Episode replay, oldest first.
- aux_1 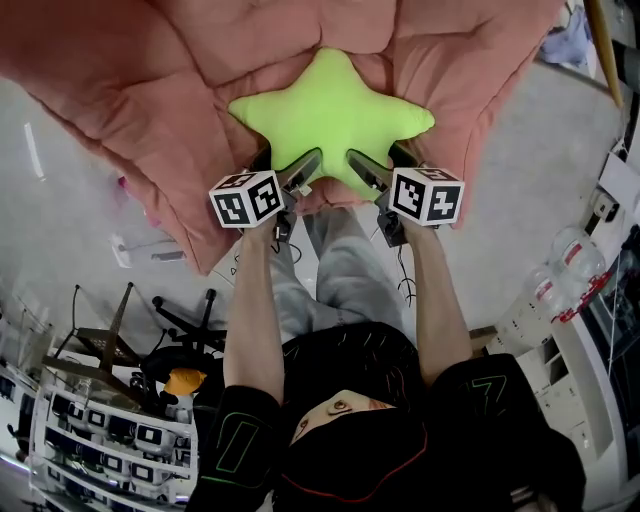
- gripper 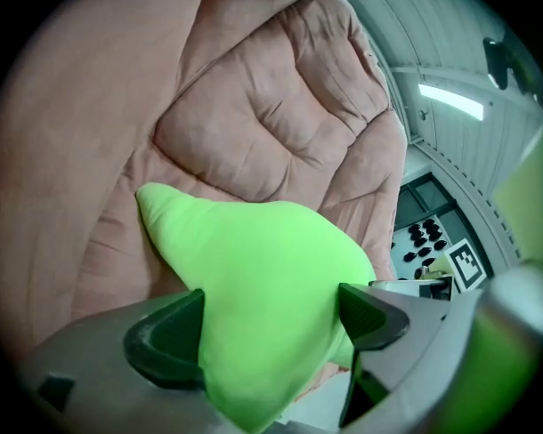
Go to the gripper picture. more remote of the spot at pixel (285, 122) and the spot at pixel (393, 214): the spot at pixel (393, 214)
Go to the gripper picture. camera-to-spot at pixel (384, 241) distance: 27 centimetres
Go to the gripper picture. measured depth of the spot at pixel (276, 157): 25 centimetres
